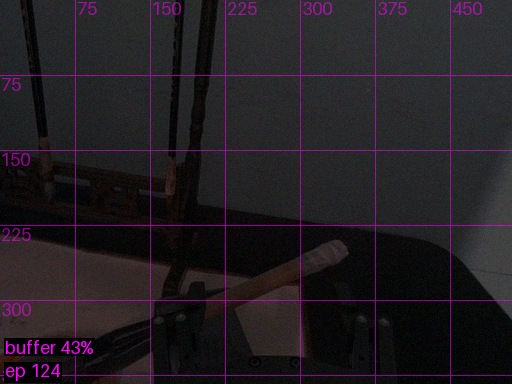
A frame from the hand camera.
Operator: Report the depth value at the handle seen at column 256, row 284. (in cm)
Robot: 21.1 centimeters.
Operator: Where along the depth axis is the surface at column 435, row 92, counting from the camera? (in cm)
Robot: 40.7 centimeters.
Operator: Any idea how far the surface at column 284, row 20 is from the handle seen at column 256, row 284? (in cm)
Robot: 32.3 centimeters.
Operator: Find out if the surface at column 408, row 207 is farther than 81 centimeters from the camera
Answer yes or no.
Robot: No.
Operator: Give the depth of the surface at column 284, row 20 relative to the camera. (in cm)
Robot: 38.2 centimeters.
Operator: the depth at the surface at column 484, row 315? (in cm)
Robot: 36.0 centimeters.
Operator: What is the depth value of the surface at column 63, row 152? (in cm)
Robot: 47.6 centimeters.
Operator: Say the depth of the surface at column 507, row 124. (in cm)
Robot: 41.8 centimeters.
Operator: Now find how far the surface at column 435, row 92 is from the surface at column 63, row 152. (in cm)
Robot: 53.4 centimeters.
